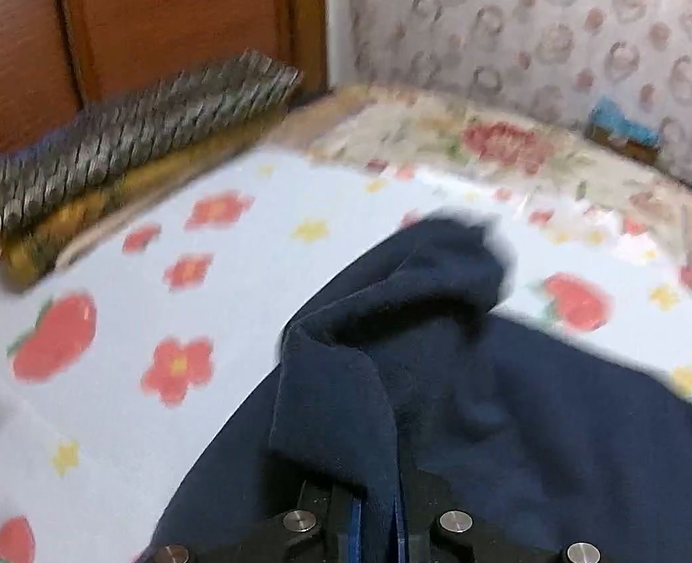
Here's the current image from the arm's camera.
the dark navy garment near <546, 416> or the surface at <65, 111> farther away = surface at <65, 111>
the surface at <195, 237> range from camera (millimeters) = 257
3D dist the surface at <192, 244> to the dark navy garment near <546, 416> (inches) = 9
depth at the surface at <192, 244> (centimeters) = 25
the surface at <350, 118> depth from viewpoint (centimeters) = 111
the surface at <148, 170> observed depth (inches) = 13
